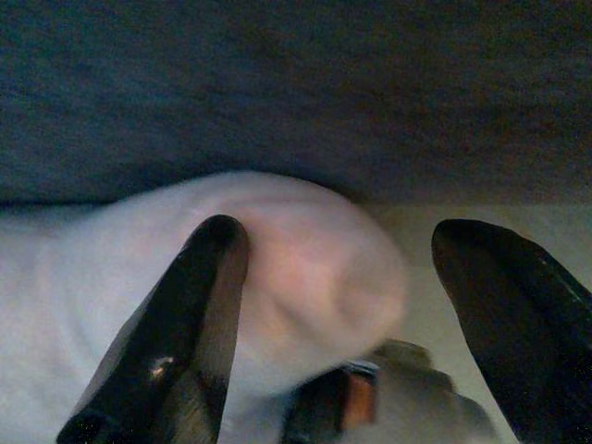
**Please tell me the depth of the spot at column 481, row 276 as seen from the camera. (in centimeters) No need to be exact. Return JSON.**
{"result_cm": 8}

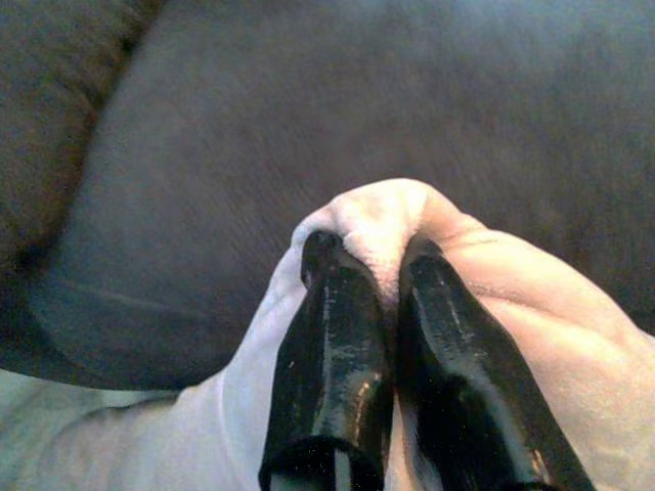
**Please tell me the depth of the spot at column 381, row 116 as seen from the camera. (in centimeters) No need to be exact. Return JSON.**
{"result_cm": 24}

